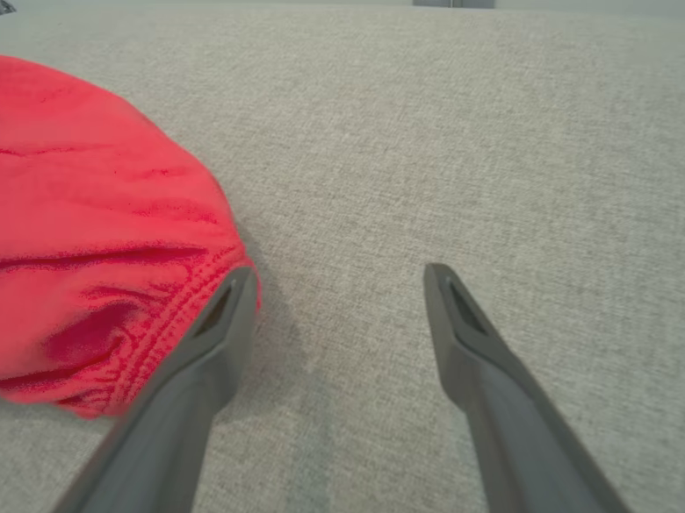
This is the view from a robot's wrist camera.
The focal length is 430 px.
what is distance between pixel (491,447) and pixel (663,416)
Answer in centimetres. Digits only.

8.5

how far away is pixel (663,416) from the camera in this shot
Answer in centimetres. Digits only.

12.4

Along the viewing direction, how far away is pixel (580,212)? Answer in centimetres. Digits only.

16.5

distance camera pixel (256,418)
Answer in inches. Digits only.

5.6

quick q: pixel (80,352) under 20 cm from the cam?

Yes

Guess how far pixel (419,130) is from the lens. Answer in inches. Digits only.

8.0

